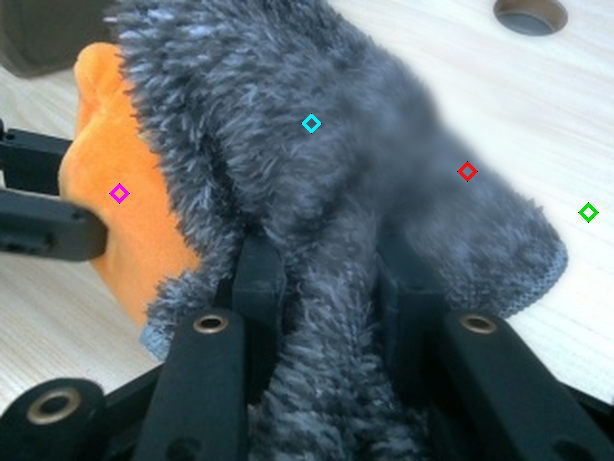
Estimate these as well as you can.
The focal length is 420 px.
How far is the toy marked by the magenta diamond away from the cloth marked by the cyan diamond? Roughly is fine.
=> ~6 centimeters.
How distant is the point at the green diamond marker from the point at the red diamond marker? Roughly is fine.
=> ~15 centimeters.
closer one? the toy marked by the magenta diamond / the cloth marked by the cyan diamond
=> The cloth.
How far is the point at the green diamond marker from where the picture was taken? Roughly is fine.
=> ~23 centimeters.
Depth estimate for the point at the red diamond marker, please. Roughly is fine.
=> ~13 centimeters.
